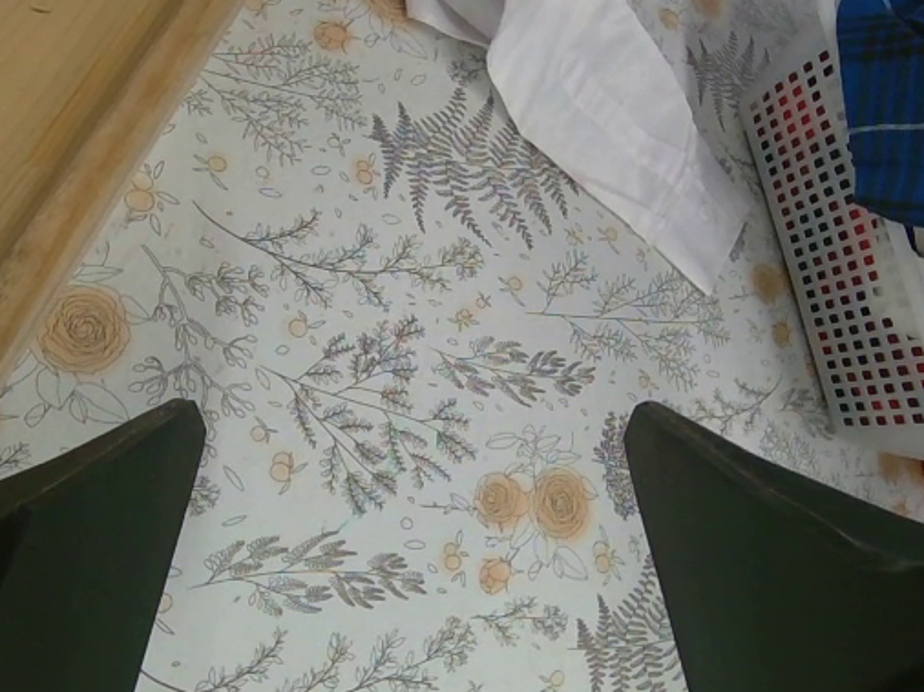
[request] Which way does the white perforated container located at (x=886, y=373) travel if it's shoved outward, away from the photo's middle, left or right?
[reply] Right
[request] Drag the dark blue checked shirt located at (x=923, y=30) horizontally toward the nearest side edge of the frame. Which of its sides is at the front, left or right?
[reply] Right
